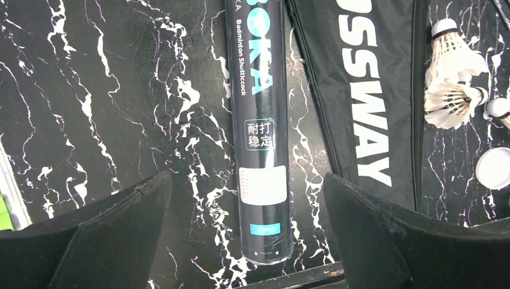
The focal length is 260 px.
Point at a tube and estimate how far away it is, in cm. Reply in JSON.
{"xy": [255, 35], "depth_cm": 26.9}
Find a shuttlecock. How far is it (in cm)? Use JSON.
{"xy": [452, 99], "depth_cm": 34.9}
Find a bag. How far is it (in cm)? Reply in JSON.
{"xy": [362, 36], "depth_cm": 34.3}
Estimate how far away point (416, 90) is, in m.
0.360
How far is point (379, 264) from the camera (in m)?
0.086
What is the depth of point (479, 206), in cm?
41.2
